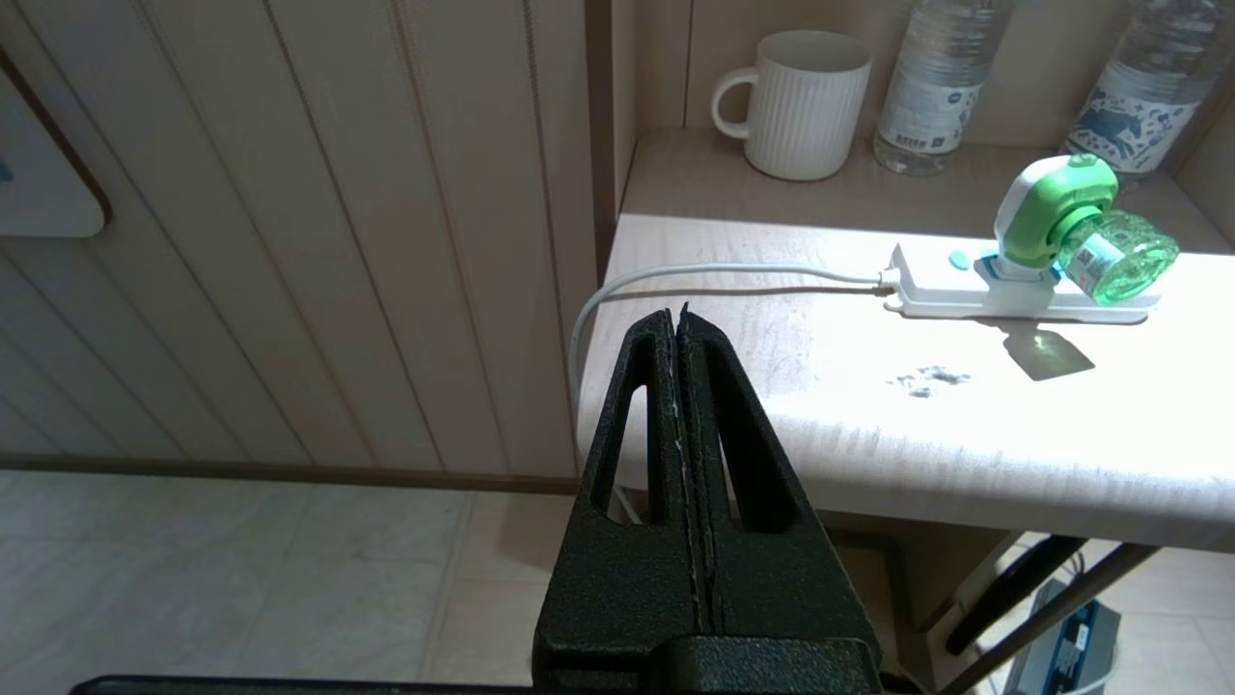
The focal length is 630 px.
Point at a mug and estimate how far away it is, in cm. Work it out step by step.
Pixel: (808, 75)
Edge pixels: (718, 82), (857, 118)
Size in pixels = sqrt((857 - 718)^2 + (118 - 82)^2) = 144 px
Actual size ≈ 11.7 cm
Distance = focal length * actual size / size in pixels = 630 * 11.7 / 144 = 51.2 cm
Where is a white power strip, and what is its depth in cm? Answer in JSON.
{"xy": [946, 283], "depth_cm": 40.6}
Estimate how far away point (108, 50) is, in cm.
67.2
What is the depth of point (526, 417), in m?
1.11
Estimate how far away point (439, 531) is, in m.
1.26
